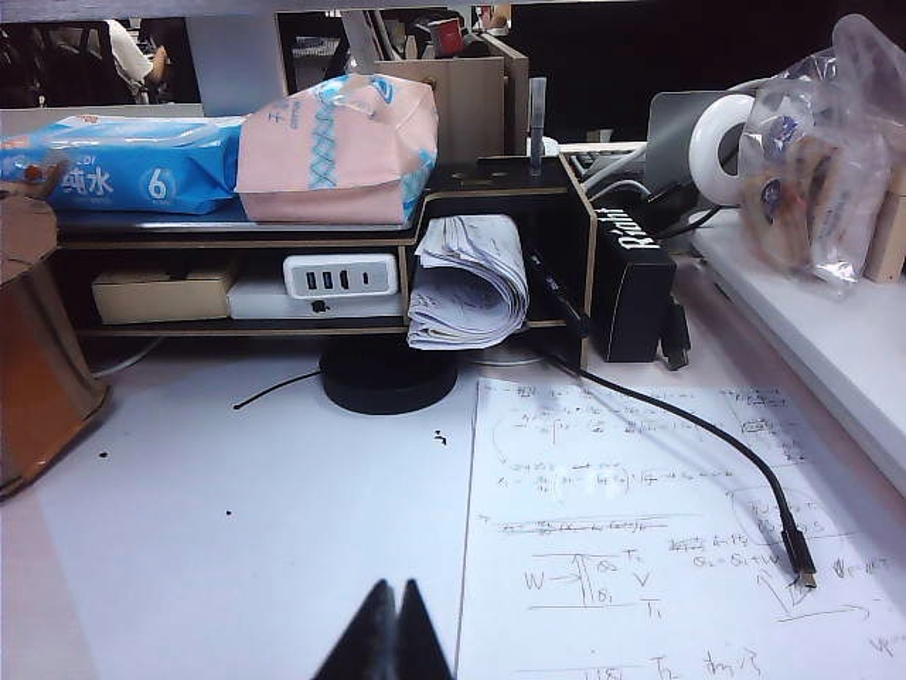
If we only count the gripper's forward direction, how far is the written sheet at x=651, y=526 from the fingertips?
176 millimeters.
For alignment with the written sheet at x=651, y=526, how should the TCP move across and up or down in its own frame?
Right by 105 millimeters, down by 178 millimeters.
